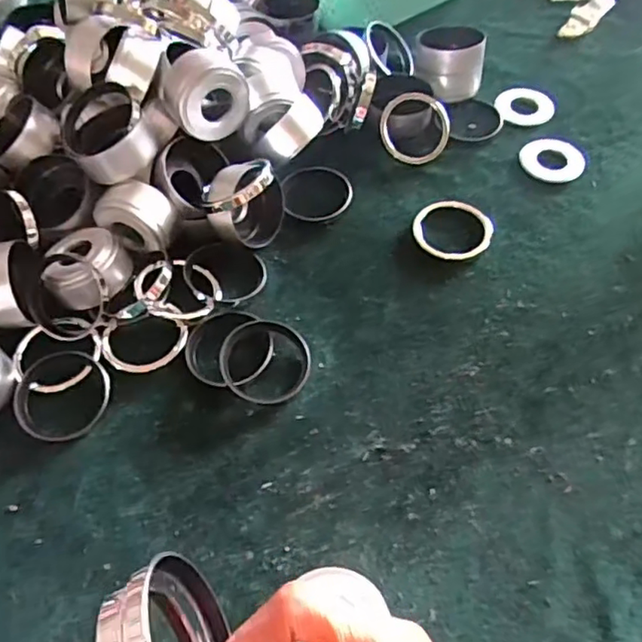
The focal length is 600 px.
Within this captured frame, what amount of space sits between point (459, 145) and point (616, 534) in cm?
37.8

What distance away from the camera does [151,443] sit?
0.434m

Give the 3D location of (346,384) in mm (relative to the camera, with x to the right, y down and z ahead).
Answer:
(20, 48, 451)

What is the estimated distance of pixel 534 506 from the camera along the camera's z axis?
397 mm

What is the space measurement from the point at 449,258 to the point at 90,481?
33.5cm

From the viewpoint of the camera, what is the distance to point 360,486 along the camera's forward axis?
40.9cm

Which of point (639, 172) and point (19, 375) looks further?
point (639, 172)

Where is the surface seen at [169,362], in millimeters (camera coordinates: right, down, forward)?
(-118, 33, 467)

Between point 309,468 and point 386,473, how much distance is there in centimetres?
5.4

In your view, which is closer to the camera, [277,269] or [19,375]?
[19,375]

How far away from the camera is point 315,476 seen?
414 mm

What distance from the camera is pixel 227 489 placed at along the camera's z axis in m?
0.411

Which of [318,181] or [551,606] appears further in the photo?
[318,181]

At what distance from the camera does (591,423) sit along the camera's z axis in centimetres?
42.9

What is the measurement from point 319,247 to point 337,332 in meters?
0.090

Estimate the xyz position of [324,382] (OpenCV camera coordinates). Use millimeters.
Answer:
(3, 47, 452)

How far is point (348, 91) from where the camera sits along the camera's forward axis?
578mm

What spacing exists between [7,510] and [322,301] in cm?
27.6

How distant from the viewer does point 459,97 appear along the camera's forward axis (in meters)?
0.610

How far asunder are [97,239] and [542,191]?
15.70 inches

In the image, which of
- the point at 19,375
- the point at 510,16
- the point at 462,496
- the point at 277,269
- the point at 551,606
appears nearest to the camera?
the point at 551,606

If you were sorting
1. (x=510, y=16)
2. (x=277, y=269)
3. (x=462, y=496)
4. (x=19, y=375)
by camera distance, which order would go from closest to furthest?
1. (x=462, y=496)
2. (x=19, y=375)
3. (x=277, y=269)
4. (x=510, y=16)

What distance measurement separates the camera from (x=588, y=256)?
513mm
